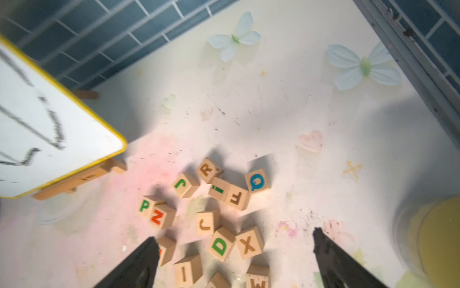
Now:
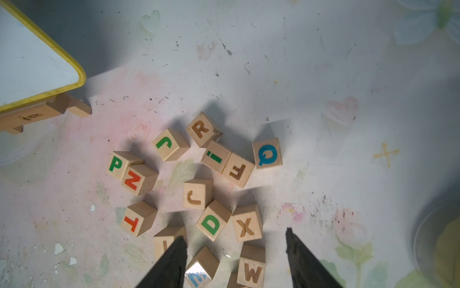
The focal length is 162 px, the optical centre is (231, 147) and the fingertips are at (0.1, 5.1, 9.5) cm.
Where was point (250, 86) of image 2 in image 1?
[240, 134]
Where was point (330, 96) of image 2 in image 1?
[299, 131]
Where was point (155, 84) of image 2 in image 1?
[173, 142]
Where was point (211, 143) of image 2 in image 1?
[215, 178]
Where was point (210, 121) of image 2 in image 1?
[212, 162]
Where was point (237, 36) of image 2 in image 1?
[228, 102]
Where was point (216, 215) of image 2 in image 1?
[223, 237]
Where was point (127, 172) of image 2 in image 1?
[153, 211]
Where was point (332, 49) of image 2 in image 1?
[294, 100]
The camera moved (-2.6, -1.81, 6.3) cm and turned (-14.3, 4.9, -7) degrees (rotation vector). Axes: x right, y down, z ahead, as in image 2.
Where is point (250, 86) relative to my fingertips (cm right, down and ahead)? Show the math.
In image 1: (240, 134)
Lens distortion: small
Corrected for the turn = (240, 134) rotated by (14.3, -4.9, 7) degrees = (230, 92)
Parallax in x = 230 - 250 = -20 px
Pixels from centre = 230 - 231 = -1 px
Depth = (focal length * move right - pixels from centre * move ahead) / parallax = (162 * (-2.6) - (-1) * 6.3) / (-20) = (-421.2 - (-6.3)) / (-20) = -414.9 / (-20) = 20.7 cm
Right of the camera: about 2.4 cm
Down from the camera: about -7.3 cm
Offset = (right, down, depth) - fingertips = (2.4, -7.3, 20.7) - (0.1, 5.1, 9.5) = (2.3, -12.4, 11.2) cm
Would closing now pinch that exact spot? no
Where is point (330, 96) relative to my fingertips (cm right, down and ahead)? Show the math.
In image 1: (299, 131)
Lens distortion: small
Corrected for the turn = (299, 131) rotated by (14.3, -4.9, 7) degrees = (290, 98)
Parallax in x = 290 - 330 = -40 px
Pixels from centre = 290 - 231 = 59 px
Depth = (focal length * move right - pixels from centre * move ahead) / parallax = (162 * (-2.6) - 59 * 6.3) / (-40) = (-421.2 - 371.7) / (-40) = -792.9 / (-40) = 19.8 cm
Right of the camera: about 12.2 cm
Down from the camera: about -5.9 cm
Offset = (right, down, depth) - fingertips = (12.2, -5.9, 19.8) - (0.1, 5.1, 9.5) = (12.1, -11.0, 10.3) cm
Would closing now pinch that exact spot? no
